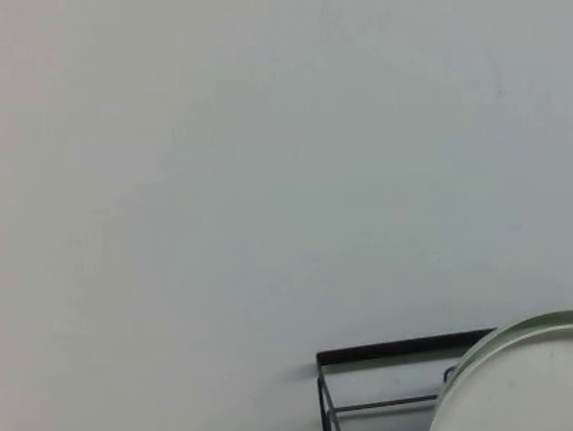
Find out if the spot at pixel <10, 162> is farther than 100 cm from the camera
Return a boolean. false
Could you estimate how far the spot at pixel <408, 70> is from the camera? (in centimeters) about 61.8 cm
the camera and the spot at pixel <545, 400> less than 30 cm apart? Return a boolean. false
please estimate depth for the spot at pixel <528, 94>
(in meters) about 0.635 m
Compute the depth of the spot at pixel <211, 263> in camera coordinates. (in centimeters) about 66.0 cm
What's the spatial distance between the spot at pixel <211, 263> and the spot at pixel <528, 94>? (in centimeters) about 27.1 cm
